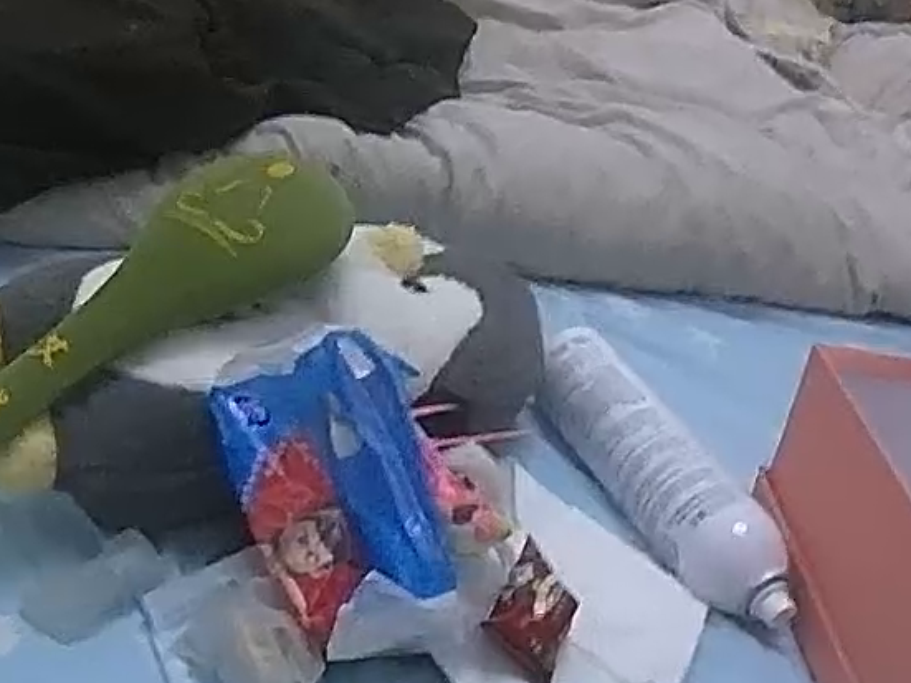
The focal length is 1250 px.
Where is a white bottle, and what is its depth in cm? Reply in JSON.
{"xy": [720, 543], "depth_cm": 62.8}
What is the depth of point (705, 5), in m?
1.354
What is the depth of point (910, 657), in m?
0.528
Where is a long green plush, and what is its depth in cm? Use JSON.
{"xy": [242, 230], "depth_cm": 56.3}
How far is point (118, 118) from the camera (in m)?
0.725
